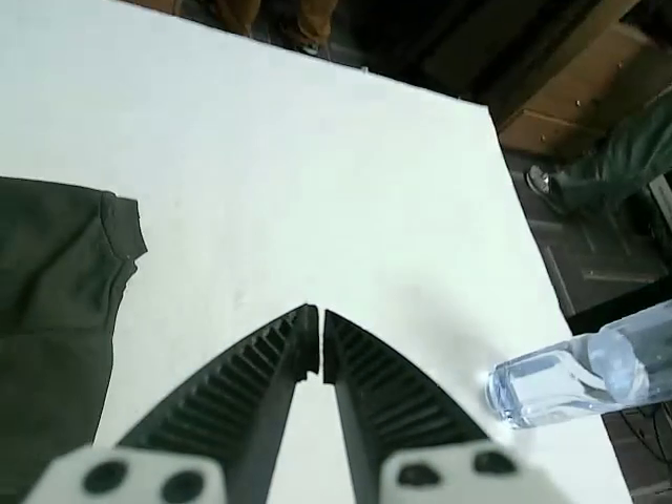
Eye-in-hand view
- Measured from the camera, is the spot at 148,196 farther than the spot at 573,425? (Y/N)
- N
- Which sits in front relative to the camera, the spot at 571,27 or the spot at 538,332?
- the spot at 538,332
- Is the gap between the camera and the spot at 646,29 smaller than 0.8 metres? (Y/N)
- N
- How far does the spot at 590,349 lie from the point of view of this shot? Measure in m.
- 0.360 metres
